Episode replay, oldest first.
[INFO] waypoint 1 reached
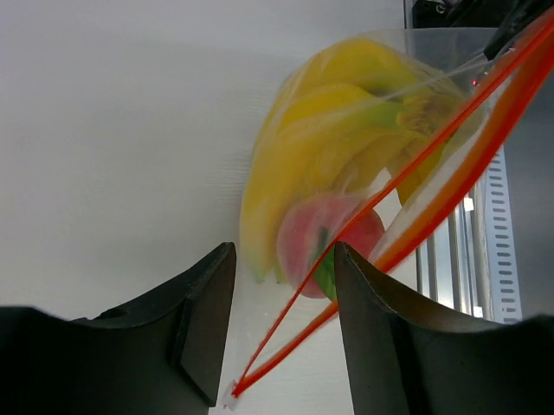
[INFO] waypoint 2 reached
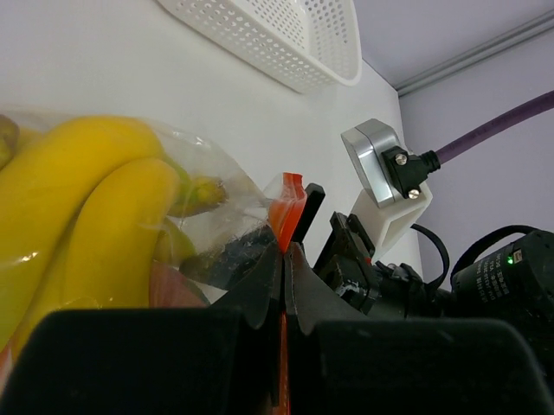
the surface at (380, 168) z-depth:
17.9 centimetres
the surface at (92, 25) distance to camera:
31.9 centimetres
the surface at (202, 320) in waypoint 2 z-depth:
3.4 centimetres
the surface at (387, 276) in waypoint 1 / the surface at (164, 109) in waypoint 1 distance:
34.2 centimetres
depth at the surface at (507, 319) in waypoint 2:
16.9 centimetres
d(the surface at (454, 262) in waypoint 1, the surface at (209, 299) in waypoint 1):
37.6 centimetres
